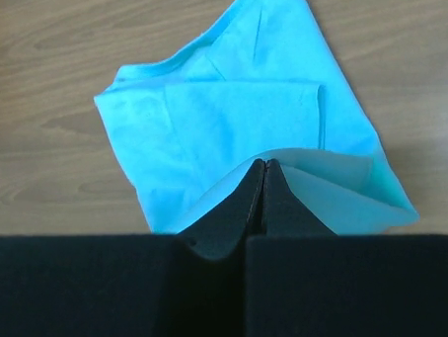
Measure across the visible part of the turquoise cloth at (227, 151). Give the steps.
Physical size ≈ 22.1 cm
Endpoints: (138, 196), (351, 89)
Size in the image = √((351 - 138)² + (196 - 89)²) = 238 px
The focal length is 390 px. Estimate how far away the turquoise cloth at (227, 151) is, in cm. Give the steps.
Distance from the camera = focal length · physical size / size in the image = 390 · 22.1 / 238 = 36.2 cm
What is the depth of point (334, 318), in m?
0.030
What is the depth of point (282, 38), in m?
0.335
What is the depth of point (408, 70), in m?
0.308
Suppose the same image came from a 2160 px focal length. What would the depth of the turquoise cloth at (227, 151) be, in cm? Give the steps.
Distance from the camera = focal length · physical size / size in the image = 2160 · 22.1 / 238 = 200.6 cm
